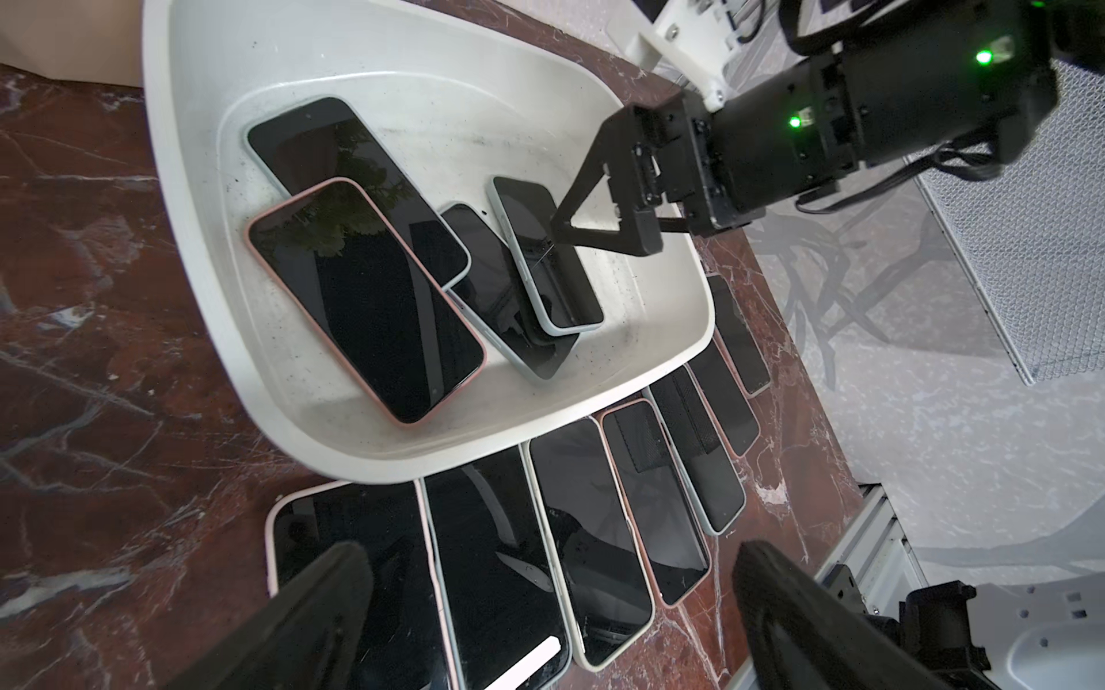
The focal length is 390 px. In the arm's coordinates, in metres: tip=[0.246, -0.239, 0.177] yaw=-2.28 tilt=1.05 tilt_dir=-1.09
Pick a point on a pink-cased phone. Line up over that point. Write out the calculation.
Pink-cased phone: pixel (365, 298)
Where the gripper would land: (395, 556)
Error right in the image ≈ -0.044 m
Error up in the image ≈ 0.133 m
Image right, in the arm's axes = (cos(yaw), sin(yaw)) = (cos(-2.28), sin(-2.28)) = (-0.651, -0.759)
Image up, in the arm's axes = (-sin(yaw), cos(yaw)) = (0.759, -0.651)
Move = error right × image right + error up × image up = -0.044 × (-0.651, -0.759) + 0.133 × (0.759, -0.651) = (0.130, -0.053) m
New position = tip + move = (0.246, -0.239) + (0.130, -0.053) = (0.376, -0.292) m
Length of the move = √(0.130² + (-0.053)²) = 0.140 m
Already lined up (within 0.02 m)? 0.140 ≥ 0.02, so no
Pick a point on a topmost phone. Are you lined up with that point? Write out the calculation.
Topmost phone: pixel (547, 263)
Where the gripper would land: (395, 556)
Error right in the image ≈ 0.087 m
Error up in the image ≈ 0.212 m
Image right, in the arm's axes = (cos(yaw), sin(yaw)) = (cos(-2.28), sin(-2.28)) = (-0.651, -0.759)
Image up, in the arm's axes = (-sin(yaw), cos(yaw)) = (0.759, -0.651)
Move = error right × image right + error up × image up = 0.087 × (-0.651, -0.759) + 0.212 × (0.759, -0.651) = (0.104, -0.204) m
New position = tip + move = (0.246, -0.239) + (0.104, -0.204) = (0.350, -0.443) m
Length of the move = √(0.104² + (-0.204)²) = 0.229 m
Lined up (within 0.02 m)? 0.229 ≥ 0.02, so no
